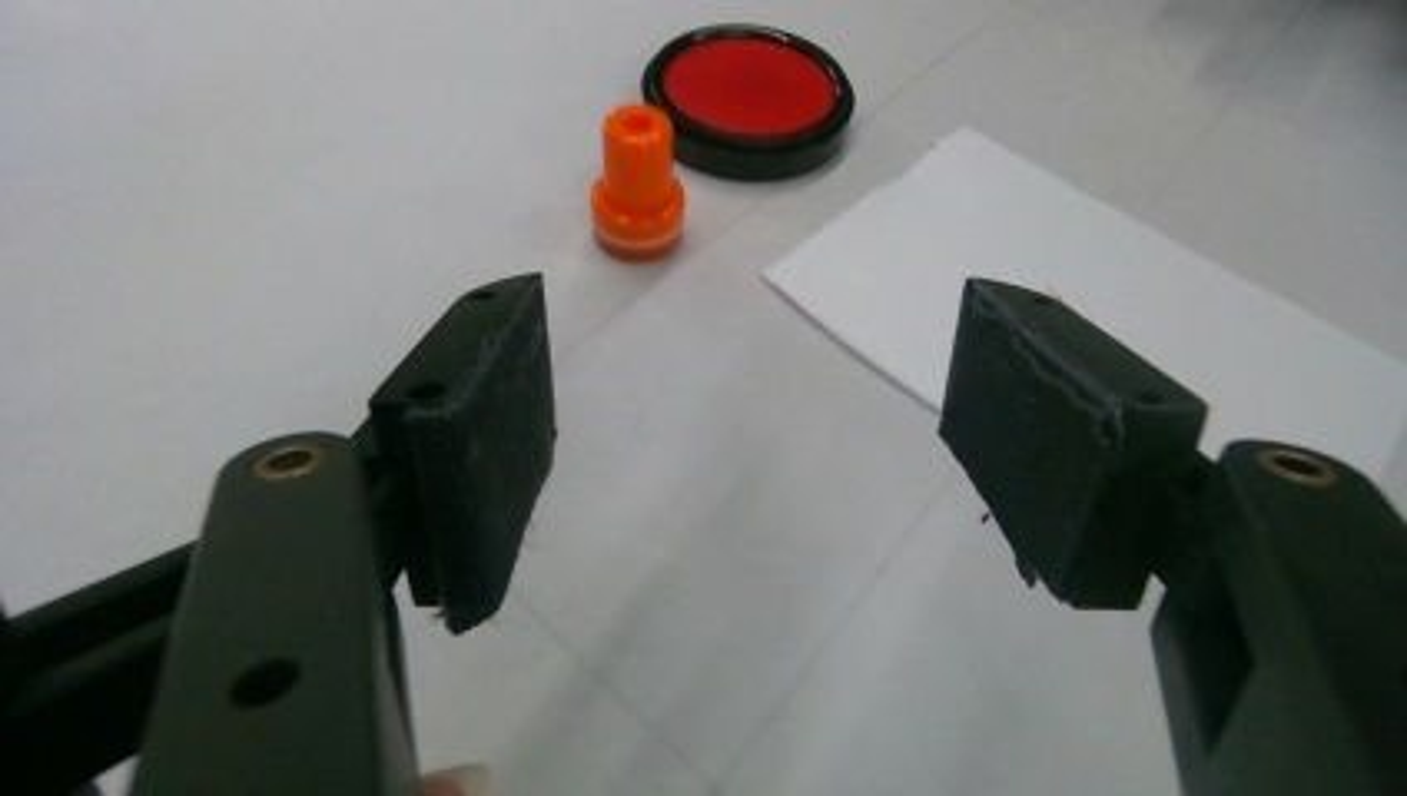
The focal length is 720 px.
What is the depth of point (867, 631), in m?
0.147
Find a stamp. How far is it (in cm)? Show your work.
Position in the image: (638, 184)
Opposite edges: (638, 104), (638, 260)
Apparent span = 260 - 104 = 156 px
Actual span ~ 4.0 cm
Depth = focal length * actual span / apparent span = 720 * 4.0 / 156 = 18.5 cm
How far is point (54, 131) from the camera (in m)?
0.216
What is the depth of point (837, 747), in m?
0.134
